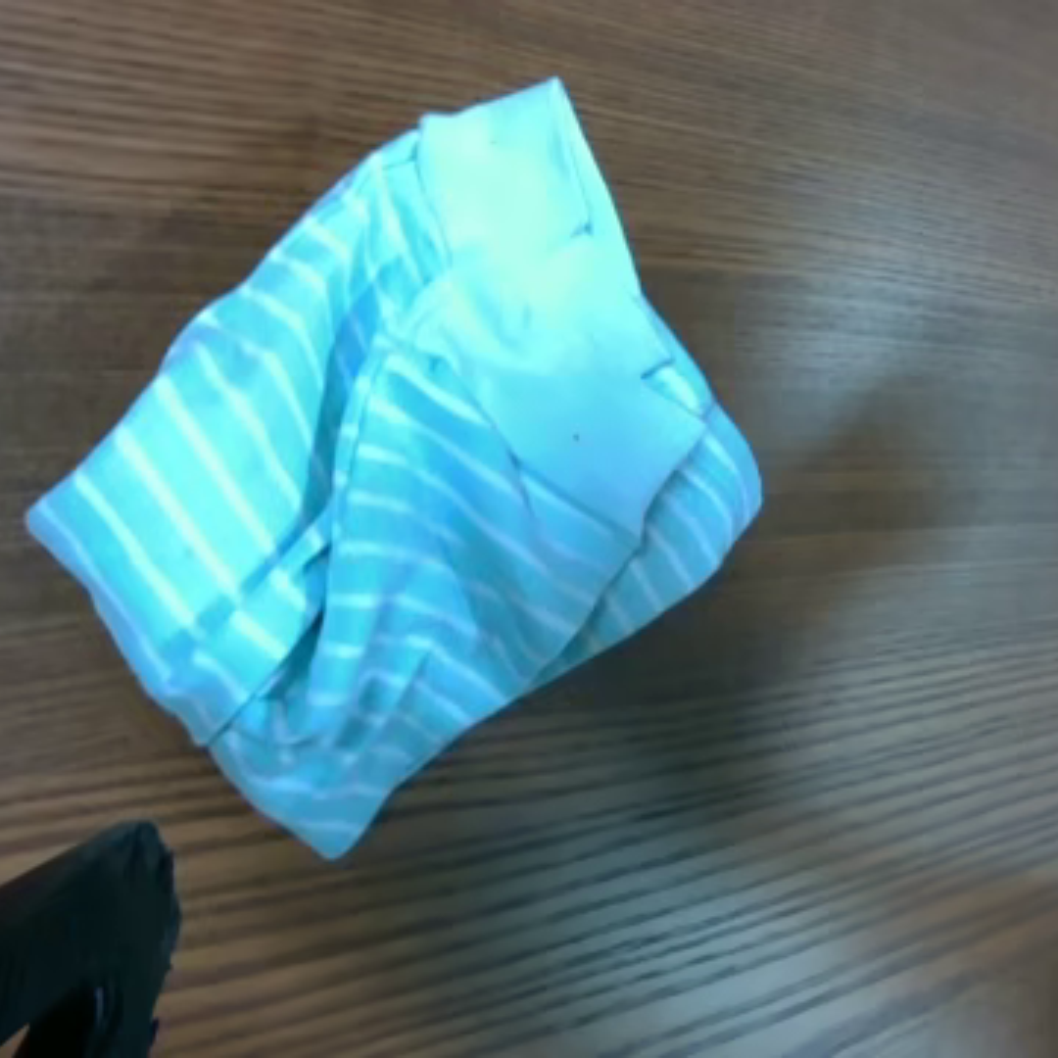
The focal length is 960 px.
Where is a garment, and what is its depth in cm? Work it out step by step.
Pixel: (415, 486)
Opposite edges: (135, 671), (640, 291)
Span in pixels = √((640 − 135)² + (671 − 291)²) = 632 px
Real span ≈ 13.0 cm
Depth = focal length × real span / span in pixels = 960 × 13.0 / 632 = 19.7 cm
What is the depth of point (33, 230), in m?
0.187
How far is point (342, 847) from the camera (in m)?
0.223
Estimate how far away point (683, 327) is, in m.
0.270
